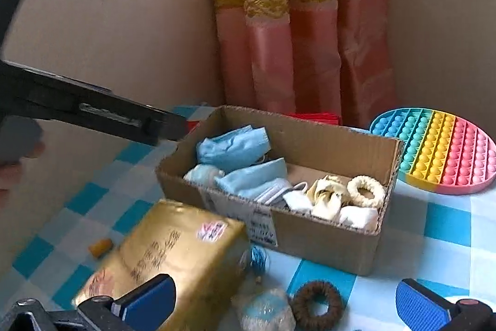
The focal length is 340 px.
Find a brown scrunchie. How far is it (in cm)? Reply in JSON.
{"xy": [315, 323], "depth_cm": 26.1}
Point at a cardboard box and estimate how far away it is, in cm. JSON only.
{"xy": [315, 151], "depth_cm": 40.1}
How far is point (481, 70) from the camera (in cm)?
92.3
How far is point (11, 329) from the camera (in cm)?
6.4
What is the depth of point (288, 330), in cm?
25.1
